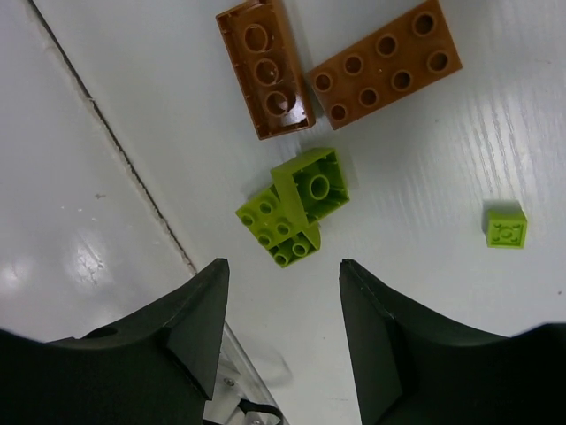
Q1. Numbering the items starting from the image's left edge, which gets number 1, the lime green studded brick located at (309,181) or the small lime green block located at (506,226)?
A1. The lime green studded brick.

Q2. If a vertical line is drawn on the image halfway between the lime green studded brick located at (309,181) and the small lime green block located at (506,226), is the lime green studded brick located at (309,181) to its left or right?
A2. Left.

